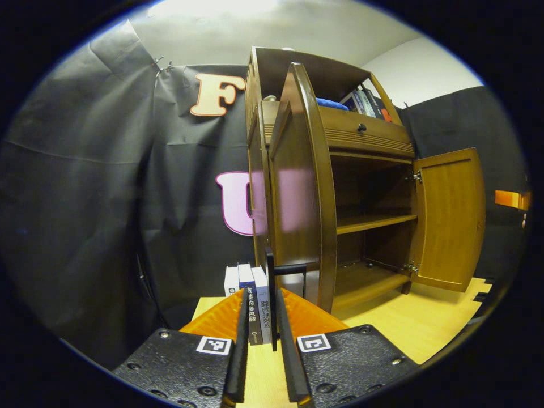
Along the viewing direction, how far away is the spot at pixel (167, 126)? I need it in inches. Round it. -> 23
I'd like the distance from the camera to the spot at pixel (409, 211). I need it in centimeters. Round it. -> 53
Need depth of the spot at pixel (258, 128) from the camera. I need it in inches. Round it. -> 16
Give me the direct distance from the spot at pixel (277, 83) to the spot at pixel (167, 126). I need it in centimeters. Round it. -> 55
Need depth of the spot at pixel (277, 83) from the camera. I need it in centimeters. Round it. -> 68
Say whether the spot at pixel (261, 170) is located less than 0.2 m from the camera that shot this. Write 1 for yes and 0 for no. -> 0
